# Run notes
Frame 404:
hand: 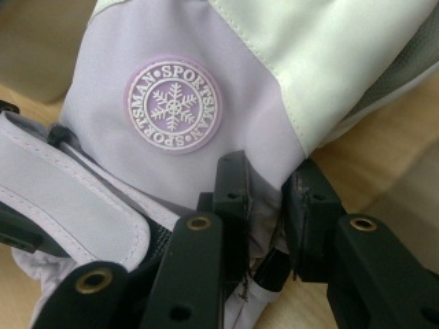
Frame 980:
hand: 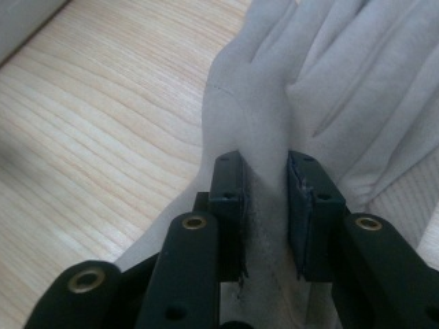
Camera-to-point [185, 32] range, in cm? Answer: 17.4 centimeters
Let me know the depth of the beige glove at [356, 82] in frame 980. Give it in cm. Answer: 12.5 centimeters
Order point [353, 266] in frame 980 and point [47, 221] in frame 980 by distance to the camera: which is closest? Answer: point [353, 266] in frame 980
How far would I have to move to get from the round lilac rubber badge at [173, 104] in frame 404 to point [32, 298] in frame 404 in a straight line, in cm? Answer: 17.6 centimeters
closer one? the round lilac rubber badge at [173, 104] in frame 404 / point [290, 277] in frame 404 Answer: the round lilac rubber badge at [173, 104] in frame 404
